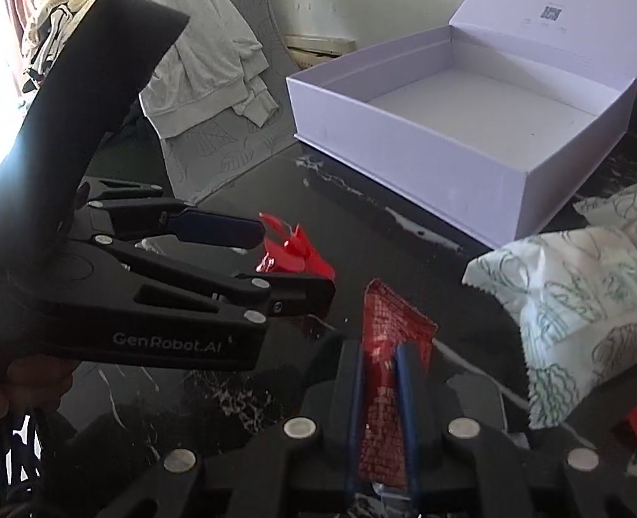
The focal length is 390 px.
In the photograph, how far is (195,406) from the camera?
0.181 meters

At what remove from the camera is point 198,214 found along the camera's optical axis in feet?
0.645

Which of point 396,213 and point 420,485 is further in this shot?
point 396,213

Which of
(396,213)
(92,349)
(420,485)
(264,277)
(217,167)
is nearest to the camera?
(420,485)

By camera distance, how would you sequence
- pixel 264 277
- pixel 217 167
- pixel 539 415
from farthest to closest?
pixel 217 167, pixel 264 277, pixel 539 415

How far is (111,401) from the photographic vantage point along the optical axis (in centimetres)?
19.1

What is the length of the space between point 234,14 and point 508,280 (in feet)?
3.014

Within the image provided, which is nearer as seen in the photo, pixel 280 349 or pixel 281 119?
pixel 280 349

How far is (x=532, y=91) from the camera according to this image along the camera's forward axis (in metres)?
0.331

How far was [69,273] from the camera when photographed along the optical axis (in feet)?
0.320

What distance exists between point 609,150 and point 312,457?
0.326 meters

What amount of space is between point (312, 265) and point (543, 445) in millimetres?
144

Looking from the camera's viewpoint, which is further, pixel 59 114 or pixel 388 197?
pixel 388 197

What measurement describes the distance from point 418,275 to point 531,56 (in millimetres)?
278

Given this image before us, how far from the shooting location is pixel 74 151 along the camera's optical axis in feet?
0.291

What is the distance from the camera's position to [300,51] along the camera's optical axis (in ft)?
3.294

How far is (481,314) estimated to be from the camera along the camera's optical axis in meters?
0.183

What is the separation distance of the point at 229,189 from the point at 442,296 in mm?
191

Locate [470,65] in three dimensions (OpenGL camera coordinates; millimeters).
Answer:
(164, 218, -378)

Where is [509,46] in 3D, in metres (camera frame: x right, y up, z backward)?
(0.188, 0.219, -0.324)

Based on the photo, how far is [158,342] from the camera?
10.8cm

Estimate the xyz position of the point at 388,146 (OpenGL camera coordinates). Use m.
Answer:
(0.043, 0.072, -0.239)

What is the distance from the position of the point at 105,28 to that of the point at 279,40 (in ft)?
3.127
